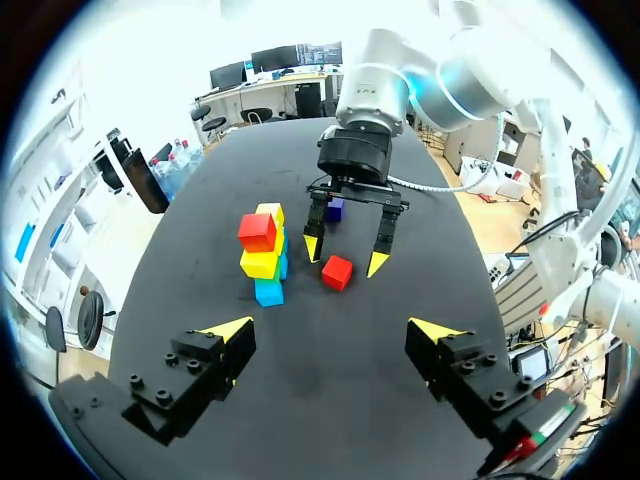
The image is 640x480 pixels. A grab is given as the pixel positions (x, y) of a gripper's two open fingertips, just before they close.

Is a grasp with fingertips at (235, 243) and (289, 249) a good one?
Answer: Yes

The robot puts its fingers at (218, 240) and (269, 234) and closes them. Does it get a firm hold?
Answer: No

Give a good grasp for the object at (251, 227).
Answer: [[236, 233], [298, 235]]

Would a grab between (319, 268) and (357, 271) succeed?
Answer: Yes

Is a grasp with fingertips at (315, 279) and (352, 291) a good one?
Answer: Yes

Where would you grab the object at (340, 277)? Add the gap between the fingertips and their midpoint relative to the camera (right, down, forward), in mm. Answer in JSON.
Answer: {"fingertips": [[320, 269], [355, 284]], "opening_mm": 53, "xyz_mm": [11, 44, 285]}

